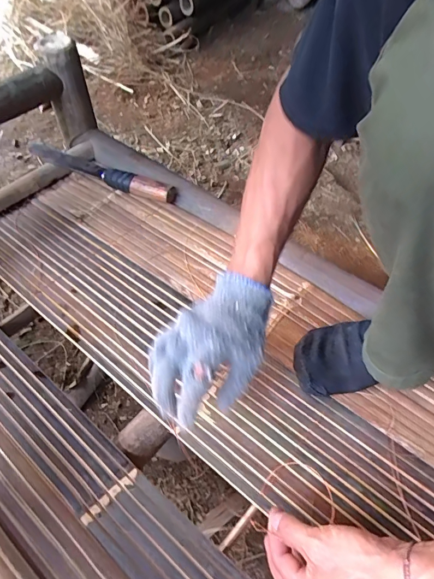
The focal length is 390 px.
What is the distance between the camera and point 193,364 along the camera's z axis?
1.205ft

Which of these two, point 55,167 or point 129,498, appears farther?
point 55,167

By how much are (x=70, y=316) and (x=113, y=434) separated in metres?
0.342

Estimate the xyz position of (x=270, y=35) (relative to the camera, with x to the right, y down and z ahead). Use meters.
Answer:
(0.231, -1.121, 1.839)

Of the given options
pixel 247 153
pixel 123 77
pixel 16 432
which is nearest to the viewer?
pixel 16 432

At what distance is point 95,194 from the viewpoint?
28.71 inches

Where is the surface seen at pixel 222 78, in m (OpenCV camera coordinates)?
(0.017, -0.864, 1.678)

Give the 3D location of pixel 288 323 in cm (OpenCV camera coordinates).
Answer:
(10.2, 5.1, 56.2)

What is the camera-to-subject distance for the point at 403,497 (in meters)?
0.416

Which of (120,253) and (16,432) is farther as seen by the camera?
(120,253)

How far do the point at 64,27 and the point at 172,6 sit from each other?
46.3 centimetres

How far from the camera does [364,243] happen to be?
3.669 feet

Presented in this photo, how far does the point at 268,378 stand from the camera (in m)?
0.490

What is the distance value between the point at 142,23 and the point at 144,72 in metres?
0.260

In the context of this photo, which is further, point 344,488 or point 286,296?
point 286,296

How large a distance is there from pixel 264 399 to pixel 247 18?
2.009 m

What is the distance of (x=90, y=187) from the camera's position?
0.747 m

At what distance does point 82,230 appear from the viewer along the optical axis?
25.99 inches

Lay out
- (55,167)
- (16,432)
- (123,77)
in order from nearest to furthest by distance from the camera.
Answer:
(16,432) < (55,167) < (123,77)

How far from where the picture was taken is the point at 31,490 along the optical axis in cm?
39.0

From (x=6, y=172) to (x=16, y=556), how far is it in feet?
4.009

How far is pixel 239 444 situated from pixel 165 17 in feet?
6.201

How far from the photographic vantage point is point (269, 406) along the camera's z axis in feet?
1.548
